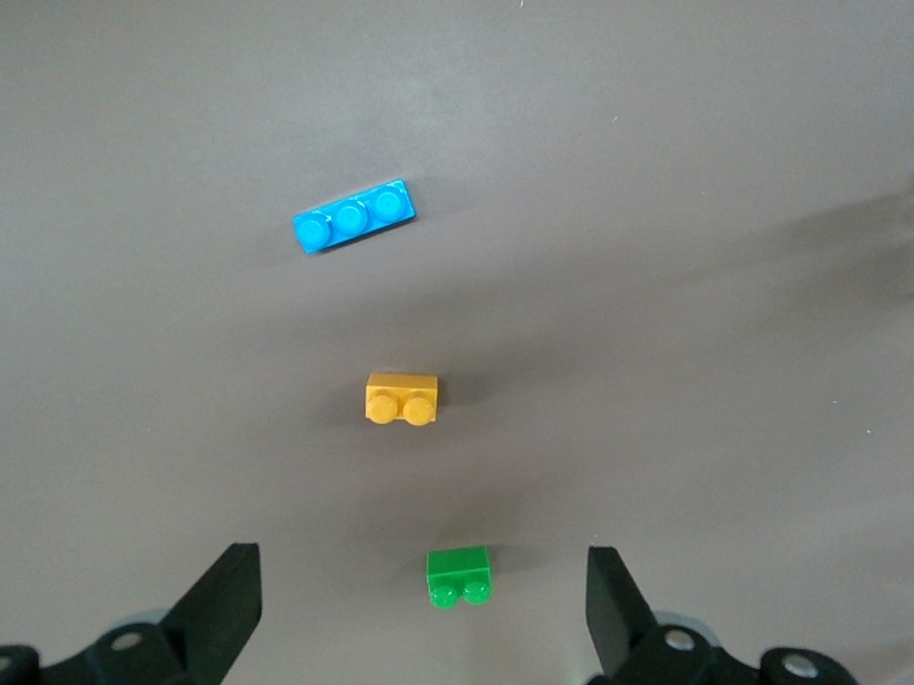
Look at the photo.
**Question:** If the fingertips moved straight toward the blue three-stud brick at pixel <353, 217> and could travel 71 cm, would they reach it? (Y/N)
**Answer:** Y

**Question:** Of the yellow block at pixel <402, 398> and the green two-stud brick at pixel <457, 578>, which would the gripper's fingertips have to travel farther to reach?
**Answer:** the green two-stud brick

